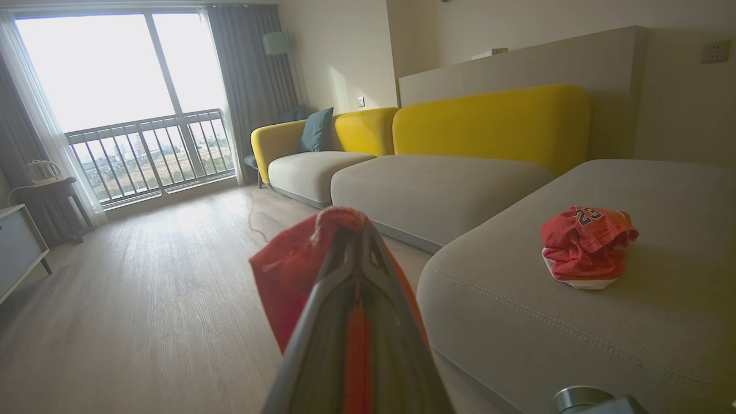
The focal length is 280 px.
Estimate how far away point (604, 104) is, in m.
1.234
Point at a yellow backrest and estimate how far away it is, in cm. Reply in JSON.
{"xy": [522, 124], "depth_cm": 129.7}
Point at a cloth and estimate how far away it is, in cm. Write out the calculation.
Pixel: (589, 234)
Endpoints: (582, 288), (592, 208)
Apparent size = √((592 - 582)² + (288 - 208)²) = 81 px
Real size ≈ 13.7 cm
Depth = focal length × real size / apparent size = 280 × 13.7 / 81 = 47.4 cm
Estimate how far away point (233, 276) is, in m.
1.430
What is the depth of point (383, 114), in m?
2.103
